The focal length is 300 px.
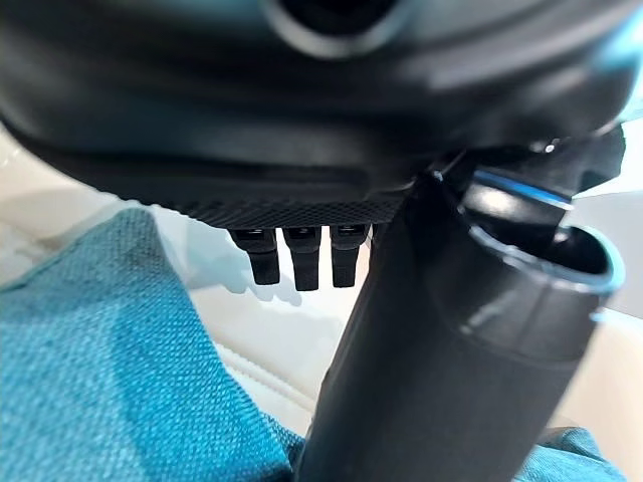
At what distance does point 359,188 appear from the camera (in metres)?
0.065

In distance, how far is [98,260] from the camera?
125mm

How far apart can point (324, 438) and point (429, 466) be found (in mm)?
26

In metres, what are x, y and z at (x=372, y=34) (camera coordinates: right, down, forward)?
(0.005, -0.030, 0.042)

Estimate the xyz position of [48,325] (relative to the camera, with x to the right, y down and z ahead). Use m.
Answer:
(-0.090, 0.023, 0.095)

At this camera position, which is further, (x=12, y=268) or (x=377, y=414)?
(x=12, y=268)

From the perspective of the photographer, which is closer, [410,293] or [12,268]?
[410,293]

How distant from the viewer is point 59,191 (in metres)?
0.133

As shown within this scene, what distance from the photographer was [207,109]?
49 mm

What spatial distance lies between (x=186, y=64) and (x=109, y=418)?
92mm

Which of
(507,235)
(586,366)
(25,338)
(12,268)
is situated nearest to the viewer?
(507,235)

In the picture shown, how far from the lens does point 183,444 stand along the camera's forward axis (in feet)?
0.286

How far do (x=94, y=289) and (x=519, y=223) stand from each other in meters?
0.137

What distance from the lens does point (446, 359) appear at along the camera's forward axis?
0.175 feet

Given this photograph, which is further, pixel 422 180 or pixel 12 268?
pixel 12 268

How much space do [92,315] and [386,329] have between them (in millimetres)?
101

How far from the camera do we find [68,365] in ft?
0.290

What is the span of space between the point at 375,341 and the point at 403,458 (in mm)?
24

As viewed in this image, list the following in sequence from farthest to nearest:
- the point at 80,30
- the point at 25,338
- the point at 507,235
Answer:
the point at 25,338
the point at 507,235
the point at 80,30

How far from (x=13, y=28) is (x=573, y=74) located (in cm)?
7.8

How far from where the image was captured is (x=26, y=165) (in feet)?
0.408

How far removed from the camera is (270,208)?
0.246ft

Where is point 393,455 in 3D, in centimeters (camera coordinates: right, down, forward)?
(1.2, 4.2, 6.3)
